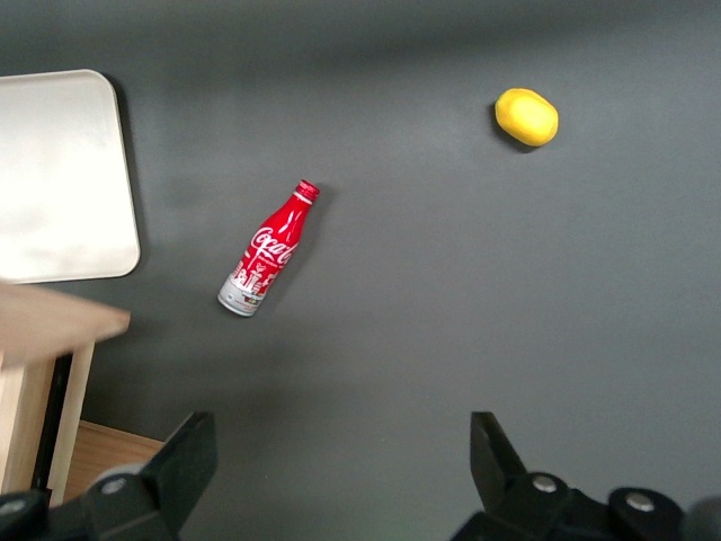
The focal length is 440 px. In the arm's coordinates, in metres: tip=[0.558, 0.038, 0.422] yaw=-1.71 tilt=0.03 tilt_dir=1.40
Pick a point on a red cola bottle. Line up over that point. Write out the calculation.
Red cola bottle: pixel (268, 251)
Where the gripper would land: (368, 270)
Error right in the picture ≈ -0.119 m
Error up in the picture ≈ 0.031 m
Picture right, in the arm's axes = (cos(yaw), sin(yaw)) = (cos(-1.71), sin(-1.71)) = (-0.139, -0.990)
Picture up, in the arm's axes = (-sin(yaw), cos(yaw)) = (0.990, -0.139)
Move = error right × picture right + error up × picture up = -0.119 × (-0.139, -0.990) + 0.031 × (0.990, -0.139) = (0.047, 0.114) m
Goal = tip + move = (0.558, 0.038) + (0.047, 0.114) = (0.605, 0.152) m
Length of the move = √(0.047² + 0.114²) = 0.123 m
Lined up before the move (within 0.02 m)? 0.123 ≥ 0.02, so no
